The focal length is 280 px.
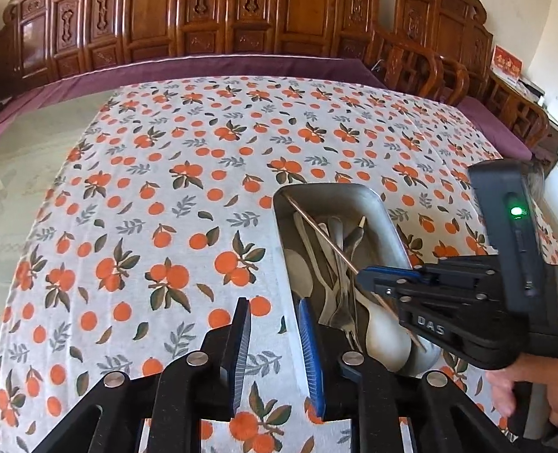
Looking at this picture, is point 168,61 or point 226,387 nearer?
point 226,387

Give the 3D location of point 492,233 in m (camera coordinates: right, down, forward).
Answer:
(0.099, 0.002, 0.101)

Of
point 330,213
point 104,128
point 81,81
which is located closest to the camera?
point 330,213

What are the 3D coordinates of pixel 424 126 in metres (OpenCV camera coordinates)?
(0.333, -0.232, 0.545)

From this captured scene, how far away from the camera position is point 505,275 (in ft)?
0.32

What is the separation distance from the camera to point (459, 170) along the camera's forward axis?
1.494 feet

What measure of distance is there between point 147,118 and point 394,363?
53.3cm

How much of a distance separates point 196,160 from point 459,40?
159.8 centimetres

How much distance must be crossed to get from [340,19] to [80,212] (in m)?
1.28

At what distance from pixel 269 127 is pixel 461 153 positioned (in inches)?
16.56

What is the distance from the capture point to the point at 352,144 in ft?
1.46

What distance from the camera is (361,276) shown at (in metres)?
0.22

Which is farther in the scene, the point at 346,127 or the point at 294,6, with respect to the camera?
the point at 294,6

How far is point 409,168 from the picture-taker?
42.5 centimetres

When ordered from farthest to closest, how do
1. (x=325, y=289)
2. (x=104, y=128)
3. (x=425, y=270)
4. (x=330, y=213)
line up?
(x=104, y=128), (x=330, y=213), (x=325, y=289), (x=425, y=270)

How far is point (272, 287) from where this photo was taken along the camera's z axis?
0.885 ft

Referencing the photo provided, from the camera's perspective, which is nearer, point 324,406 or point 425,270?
point 324,406

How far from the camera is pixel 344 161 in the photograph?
411mm

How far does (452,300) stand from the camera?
13.8 centimetres

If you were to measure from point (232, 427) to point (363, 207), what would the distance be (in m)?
0.27

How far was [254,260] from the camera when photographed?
28.8 centimetres

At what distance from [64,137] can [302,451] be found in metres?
0.63

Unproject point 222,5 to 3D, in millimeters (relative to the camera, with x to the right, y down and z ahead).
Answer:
(-239, -968, 904)
